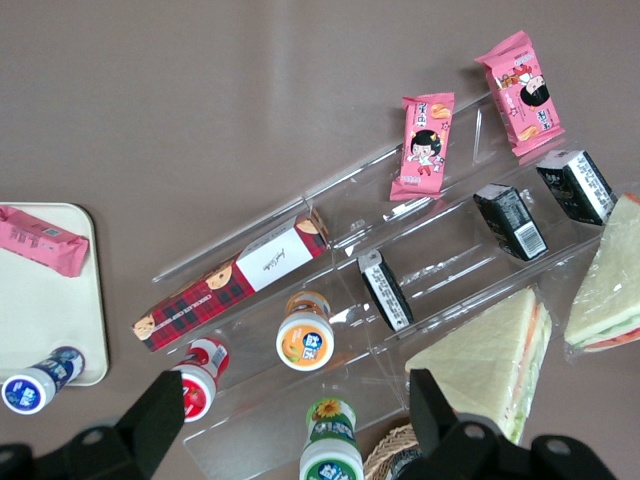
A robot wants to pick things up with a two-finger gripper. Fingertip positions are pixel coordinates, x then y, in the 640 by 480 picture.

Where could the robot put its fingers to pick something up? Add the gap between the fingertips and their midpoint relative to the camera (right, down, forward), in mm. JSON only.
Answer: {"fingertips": [[390, 146], [448, 151]], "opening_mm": 70, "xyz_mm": [112, -109, 458]}

